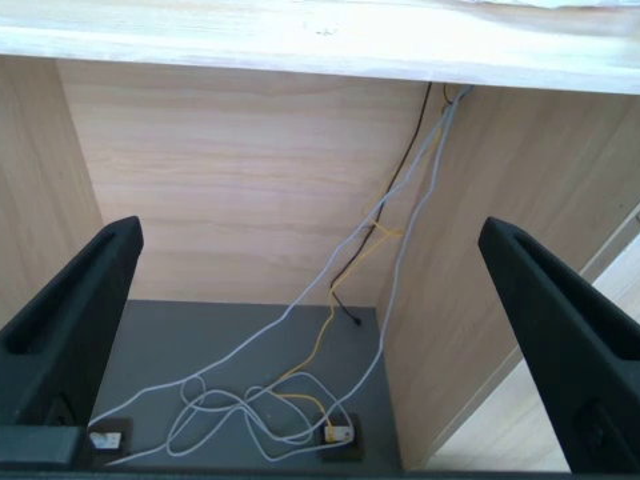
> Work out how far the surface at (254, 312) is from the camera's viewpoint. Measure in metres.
1.332 m
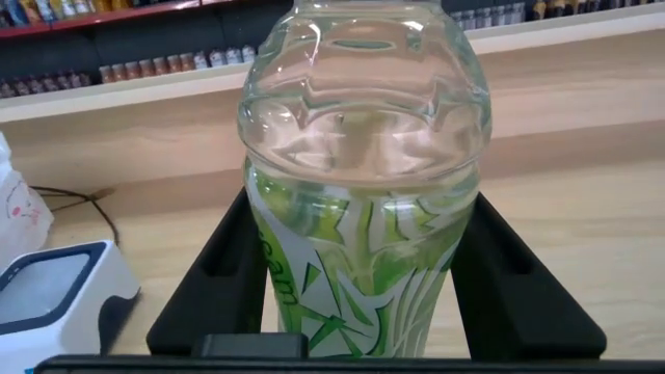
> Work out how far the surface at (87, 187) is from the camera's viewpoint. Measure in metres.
0.646 m
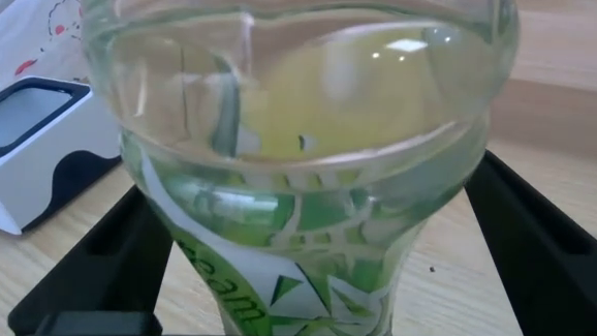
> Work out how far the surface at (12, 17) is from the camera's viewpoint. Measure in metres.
0.356 m
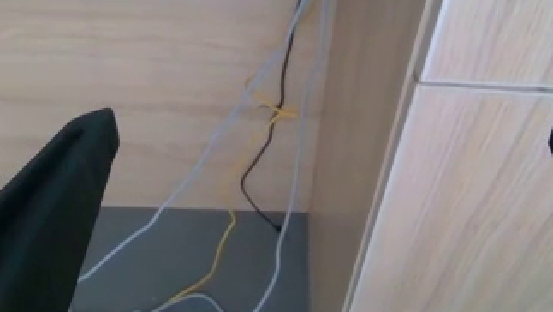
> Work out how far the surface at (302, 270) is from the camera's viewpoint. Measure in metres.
1.285 m
